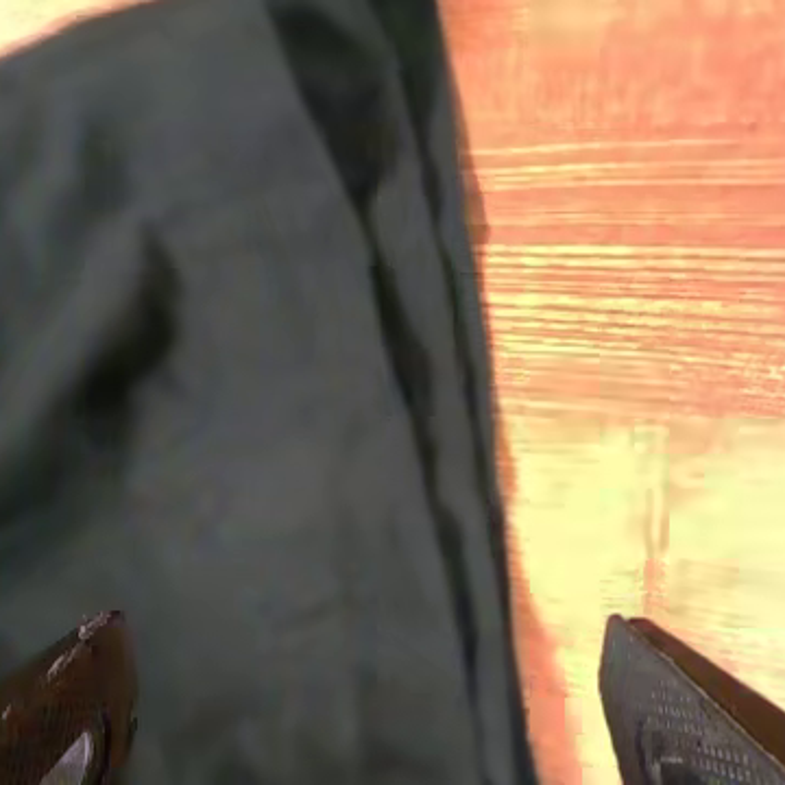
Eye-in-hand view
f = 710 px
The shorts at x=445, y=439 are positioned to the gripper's right.
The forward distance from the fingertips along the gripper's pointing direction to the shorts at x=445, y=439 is 0.092 m.
